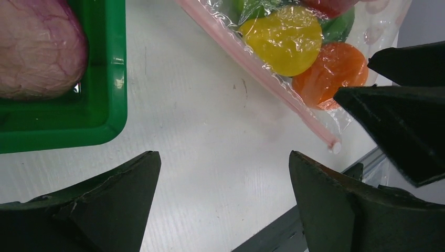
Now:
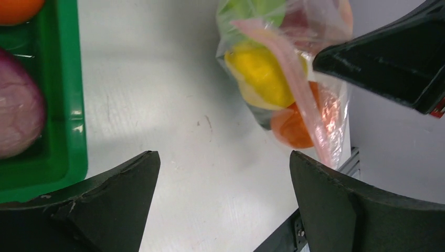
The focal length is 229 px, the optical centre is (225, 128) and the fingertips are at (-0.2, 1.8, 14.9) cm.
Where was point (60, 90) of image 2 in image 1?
[103, 30]
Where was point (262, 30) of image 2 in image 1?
out of view
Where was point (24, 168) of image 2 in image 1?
[65, 111]
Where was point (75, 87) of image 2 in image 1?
[118, 28]
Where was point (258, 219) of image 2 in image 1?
[282, 191]
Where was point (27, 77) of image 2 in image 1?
[70, 12]
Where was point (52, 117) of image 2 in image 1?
[92, 61]
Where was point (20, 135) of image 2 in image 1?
[64, 74]
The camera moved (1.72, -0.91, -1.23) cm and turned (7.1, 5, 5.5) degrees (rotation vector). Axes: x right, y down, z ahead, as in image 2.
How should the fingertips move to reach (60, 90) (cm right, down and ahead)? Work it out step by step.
Same point in image 1: (103, 30)
Lens distortion: small
With the camera's turn undone = (103, 30) rotated by (-7.1, -5, -5.5) degrees = (74, 71)
Shift in y = 71 - 90 = -19 px
Pixels from centre = 71 - 128 = -57 px
Depth = (focal length * move down - pixels from centre * move ahead) / shift = (229 * (-0.91) - (-57) * (-1.23)) / (-19) = (-208.39 - 70.11) / (-19) = -278.5 / (-19) = 14.7 cm
Right of the camera: about -10.8 cm
Down from the camera: about -2.5 cm
From the fingertips = (right, down, depth) - fingertips = (-10.8, -2.5, 14.7) - (-0.2, 1.8, 14.9) = (-10.6, -4.3, -0.2) cm
Would the fingertips close on that exact spot? no
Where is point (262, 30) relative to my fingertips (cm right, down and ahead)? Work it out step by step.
Same point in image 1: out of view, so can't triangulate
Estimated depth: about 18.8 cm
Right of the camera = (x - centre x) * depth / focal length = (262 - 225) * 18.8 / 229 = 3.0 cm
Down from the camera = (y - centre y) * depth / focal length = (30 - 128) * 18.8 / 229 = -8.0 cm
From the fingertips = (right, down, depth) - fingertips = (3.0, -8.0, 18.8) - (-0.2, 1.8, 14.9) = (3.2, -9.8, 3.9) cm
Would the fingertips close on that exact spot? no
